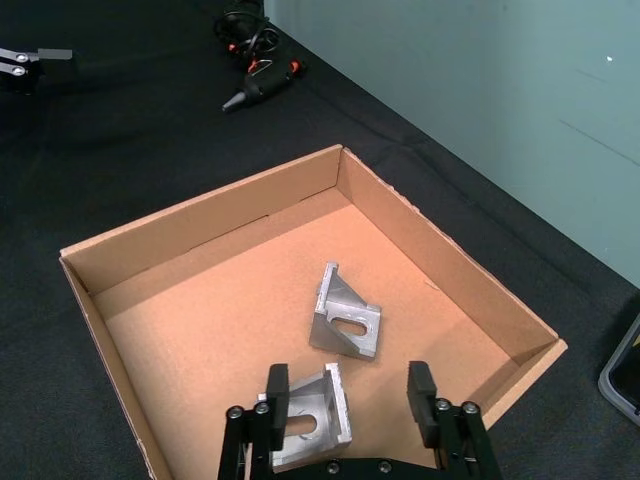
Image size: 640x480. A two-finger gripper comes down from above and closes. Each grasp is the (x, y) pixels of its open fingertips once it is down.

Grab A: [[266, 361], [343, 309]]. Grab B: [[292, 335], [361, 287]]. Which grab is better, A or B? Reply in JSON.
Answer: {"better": "B", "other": "slips"}

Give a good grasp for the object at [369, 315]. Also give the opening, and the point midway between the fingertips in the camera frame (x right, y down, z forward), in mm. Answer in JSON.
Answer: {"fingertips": [[271, 334], [394, 306]], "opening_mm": 78, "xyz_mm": [10, 47, 235]}

